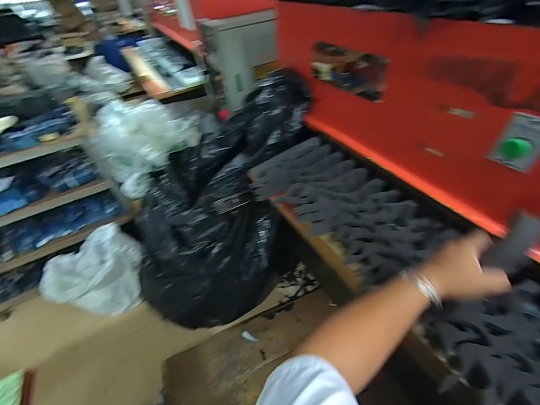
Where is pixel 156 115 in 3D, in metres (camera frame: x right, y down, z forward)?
(-0.601, -0.456, 1.311)

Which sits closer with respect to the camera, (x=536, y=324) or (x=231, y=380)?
(x=536, y=324)

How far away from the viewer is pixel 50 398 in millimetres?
1185

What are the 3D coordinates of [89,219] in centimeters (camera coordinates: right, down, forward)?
(-116.2, 10.7, 159.7)

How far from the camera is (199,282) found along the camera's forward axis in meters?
1.244

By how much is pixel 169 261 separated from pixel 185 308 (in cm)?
28.6

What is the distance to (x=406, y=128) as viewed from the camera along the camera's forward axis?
620 mm

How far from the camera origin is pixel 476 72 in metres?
0.443

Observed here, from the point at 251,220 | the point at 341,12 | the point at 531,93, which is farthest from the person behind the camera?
the point at 251,220

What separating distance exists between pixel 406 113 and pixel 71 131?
1516 millimetres

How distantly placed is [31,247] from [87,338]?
667 millimetres

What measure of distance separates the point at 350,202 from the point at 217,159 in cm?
71.2

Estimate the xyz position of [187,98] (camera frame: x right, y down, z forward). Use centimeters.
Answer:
(-52.5, -66.3, 157.8)

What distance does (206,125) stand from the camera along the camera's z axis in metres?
1.679

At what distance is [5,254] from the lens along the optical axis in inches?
57.74

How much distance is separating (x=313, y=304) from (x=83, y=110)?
1735 millimetres

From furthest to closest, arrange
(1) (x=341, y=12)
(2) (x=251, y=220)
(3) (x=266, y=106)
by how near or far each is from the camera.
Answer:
(2) (x=251, y=220) > (3) (x=266, y=106) > (1) (x=341, y=12)

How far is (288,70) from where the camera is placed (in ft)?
2.855

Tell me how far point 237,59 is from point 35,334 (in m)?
2.195

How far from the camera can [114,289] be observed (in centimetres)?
158.4

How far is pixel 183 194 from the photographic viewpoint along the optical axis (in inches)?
45.03

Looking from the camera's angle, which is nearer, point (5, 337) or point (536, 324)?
point (536, 324)

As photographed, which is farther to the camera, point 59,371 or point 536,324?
point 59,371
